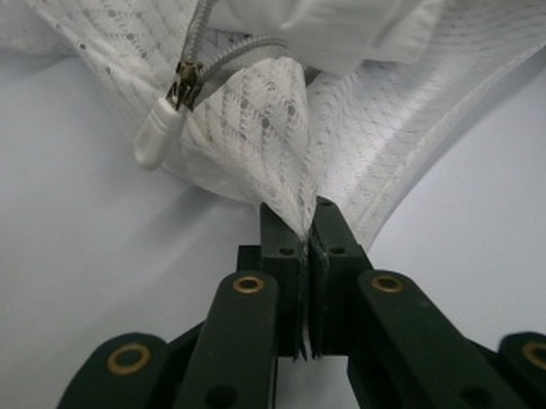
Query: Checking: how far is pixel [497, 164] from pixel [255, 198]?
A) 145 mm B) 98 mm C) 214 mm
Result: B
Query: Estimate depth: pixel [79, 384].
A) 96 mm B) 184 mm C) 50 mm
Result: C
Query: What distance separates pixel [231, 125] from the camera?
A) 85 mm B) 51 mm C) 30 mm D) 144 mm
Result: A
